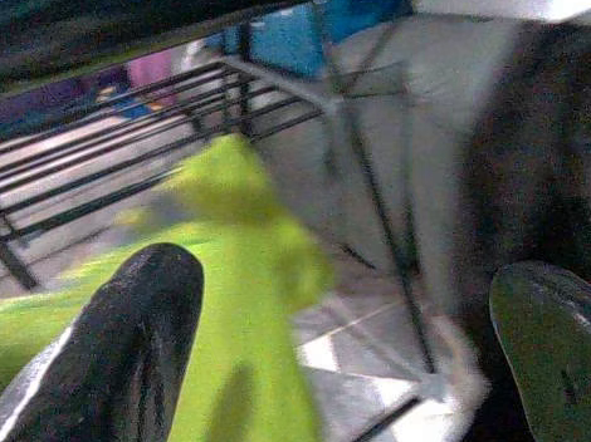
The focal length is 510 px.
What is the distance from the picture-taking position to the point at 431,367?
905 mm

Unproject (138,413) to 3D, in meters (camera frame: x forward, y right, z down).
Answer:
(0.070, -0.021, 0.027)

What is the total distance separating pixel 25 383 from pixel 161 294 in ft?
0.07

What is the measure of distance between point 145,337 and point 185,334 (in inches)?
0.74

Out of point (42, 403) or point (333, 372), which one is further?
point (333, 372)

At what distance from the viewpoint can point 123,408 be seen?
0.06 m

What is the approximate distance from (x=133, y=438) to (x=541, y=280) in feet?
0.22

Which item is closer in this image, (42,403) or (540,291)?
(42,403)

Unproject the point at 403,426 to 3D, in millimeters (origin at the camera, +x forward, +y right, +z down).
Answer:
(846, 182, 350)

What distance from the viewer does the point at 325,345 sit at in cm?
100.3

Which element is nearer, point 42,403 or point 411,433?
point 42,403

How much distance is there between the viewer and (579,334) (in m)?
0.07

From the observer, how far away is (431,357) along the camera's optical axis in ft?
3.00

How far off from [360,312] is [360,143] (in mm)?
415

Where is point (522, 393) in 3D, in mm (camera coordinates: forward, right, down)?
(91, 42, 32)

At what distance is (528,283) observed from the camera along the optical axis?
8.5cm

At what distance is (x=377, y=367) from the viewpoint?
0.94 metres

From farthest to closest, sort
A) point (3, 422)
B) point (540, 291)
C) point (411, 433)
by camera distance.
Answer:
point (411, 433)
point (540, 291)
point (3, 422)

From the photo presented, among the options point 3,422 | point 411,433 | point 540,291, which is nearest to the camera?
point 3,422

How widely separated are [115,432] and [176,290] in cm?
2.7

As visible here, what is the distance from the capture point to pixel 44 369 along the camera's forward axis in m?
0.06

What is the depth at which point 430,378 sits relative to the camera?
2.971 ft

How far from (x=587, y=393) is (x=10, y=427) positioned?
73mm
